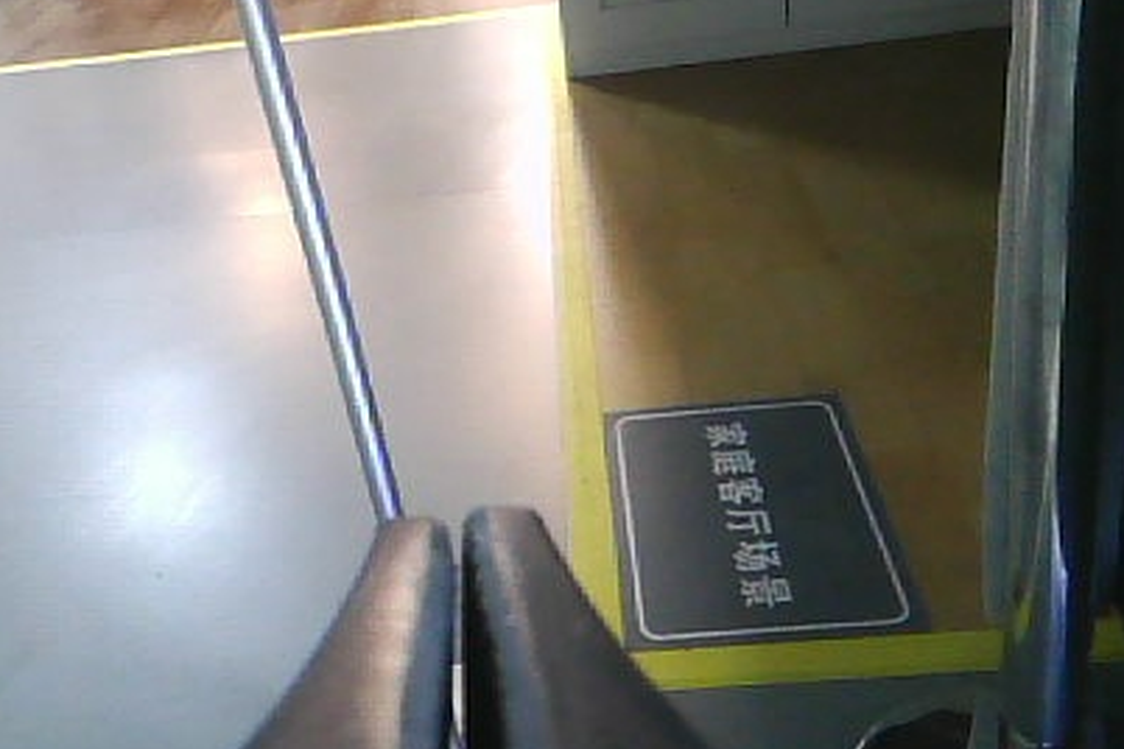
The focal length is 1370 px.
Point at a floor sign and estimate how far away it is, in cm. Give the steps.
Pixel: (756, 518)
Edges: (618, 533), (877, 510)
Apparent size = sqrt((877 - 618)^2 + (533 - 510)^2) = 260 px
Actual size ≈ 28.9 cm
Distance from the camera = focal length * actual size / apparent size = 1370 * 28.9 / 260 = 152.3 cm
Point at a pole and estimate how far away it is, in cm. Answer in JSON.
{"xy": [292, 152], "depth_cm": 95.3}
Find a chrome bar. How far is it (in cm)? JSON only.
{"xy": [1049, 350], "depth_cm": 92.6}
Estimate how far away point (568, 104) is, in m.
2.813
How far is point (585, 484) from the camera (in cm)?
167.0
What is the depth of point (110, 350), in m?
2.179
